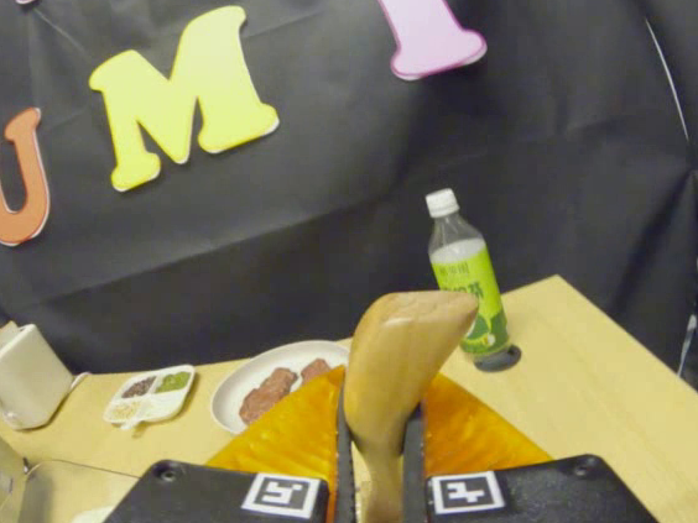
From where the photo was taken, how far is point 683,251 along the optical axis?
0.601 m

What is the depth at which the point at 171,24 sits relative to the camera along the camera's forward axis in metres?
0.583

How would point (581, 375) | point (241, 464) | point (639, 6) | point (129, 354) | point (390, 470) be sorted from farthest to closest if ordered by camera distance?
point (129, 354) → point (639, 6) → point (581, 375) → point (390, 470) → point (241, 464)

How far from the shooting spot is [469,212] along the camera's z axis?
0.635 metres

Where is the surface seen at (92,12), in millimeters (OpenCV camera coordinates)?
(-585, -582, 552)

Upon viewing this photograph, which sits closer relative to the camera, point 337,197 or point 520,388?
point 520,388

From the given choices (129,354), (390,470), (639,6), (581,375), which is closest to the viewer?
(390,470)

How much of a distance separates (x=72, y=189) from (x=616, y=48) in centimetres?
111.4

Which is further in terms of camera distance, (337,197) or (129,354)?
(129,354)

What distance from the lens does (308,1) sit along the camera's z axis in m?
0.551

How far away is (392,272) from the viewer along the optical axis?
2.233 ft

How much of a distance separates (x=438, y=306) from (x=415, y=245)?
569 mm

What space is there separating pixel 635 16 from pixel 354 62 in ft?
1.868

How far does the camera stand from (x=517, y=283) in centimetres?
66.7

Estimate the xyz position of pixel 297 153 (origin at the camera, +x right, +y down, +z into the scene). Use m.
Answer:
(-0.088, -0.202, 0.631)

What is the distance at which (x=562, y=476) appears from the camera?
0.065m

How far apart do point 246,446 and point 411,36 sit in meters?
0.655

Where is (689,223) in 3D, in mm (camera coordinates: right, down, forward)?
(691, -59, 575)

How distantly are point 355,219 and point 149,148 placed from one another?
16.68 inches

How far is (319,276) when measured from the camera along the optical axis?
0.690 m

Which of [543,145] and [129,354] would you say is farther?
[129,354]

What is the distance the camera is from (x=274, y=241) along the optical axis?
2.205ft

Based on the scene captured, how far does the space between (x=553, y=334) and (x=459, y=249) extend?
17.3 centimetres
